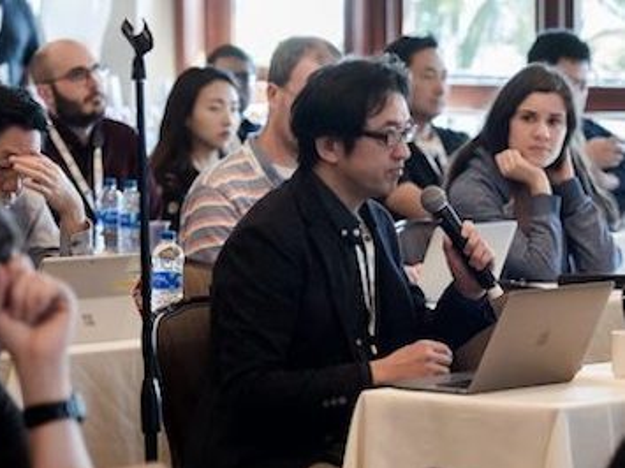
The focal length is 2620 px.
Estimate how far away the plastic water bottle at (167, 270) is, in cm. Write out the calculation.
Opposite edges: (168, 229), (166, 306)
Real size ≈ 20.2 cm
Size in pixels = √((168 - 166)² + (306 - 229)²) = 77 px
Distance = focal length · real size / size in pixels = 2620 · 20.2 / 77 = 687.3 cm
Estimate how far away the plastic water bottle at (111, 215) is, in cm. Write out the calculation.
Opposite edges: (111, 178), (111, 252)
Real size ≈ 21.2 cm
Size in pixels = 252 - 178 = 74 px
Distance = focal length · real size / size in pixels = 2620 · 21.2 / 74 = 750.6 cm
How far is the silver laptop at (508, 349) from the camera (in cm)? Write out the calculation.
Opposite edges: (394, 386), (611, 283)
Real size ≈ 41.7 cm
Size in pixels = √((611 - 394)² + (386 - 283)²) = 240 px
Distance = focal length · real size / size in pixels = 2620 · 41.7 / 240 = 455.2 cm
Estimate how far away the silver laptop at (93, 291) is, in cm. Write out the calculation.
Opposite edges: (39, 267), (139, 267)
Real size ≈ 21.2 cm
Size in pixels = 139 - 39 = 100 px
Distance = focal length · real size / size in pixels = 2620 · 21.2 / 100 = 555.4 cm
